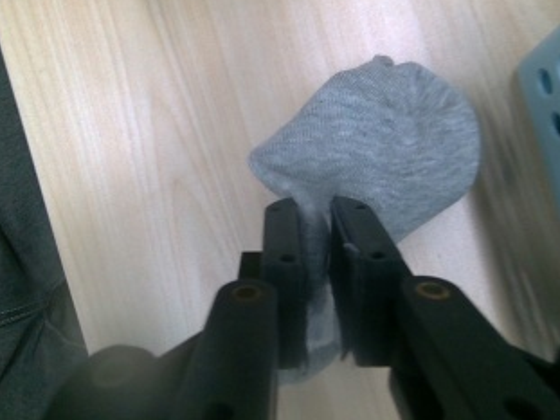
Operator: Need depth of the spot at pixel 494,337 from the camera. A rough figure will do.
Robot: I'd say 57mm.
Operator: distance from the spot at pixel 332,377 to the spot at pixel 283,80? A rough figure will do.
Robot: Close to 130mm.
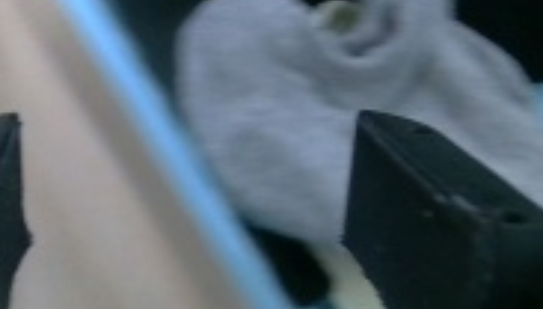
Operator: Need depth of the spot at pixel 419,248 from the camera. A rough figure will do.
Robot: I'd say 86mm.
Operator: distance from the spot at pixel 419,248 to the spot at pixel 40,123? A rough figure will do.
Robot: Close to 155mm.
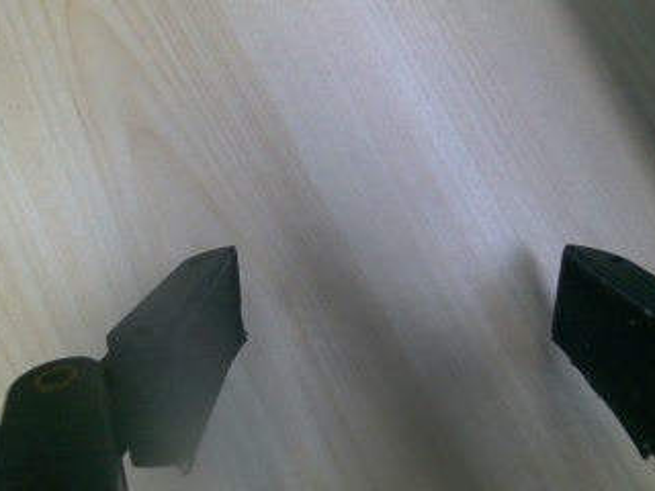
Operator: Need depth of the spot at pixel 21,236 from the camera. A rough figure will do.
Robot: I'd say 131mm.
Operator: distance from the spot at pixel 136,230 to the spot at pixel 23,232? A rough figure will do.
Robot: Close to 33mm.
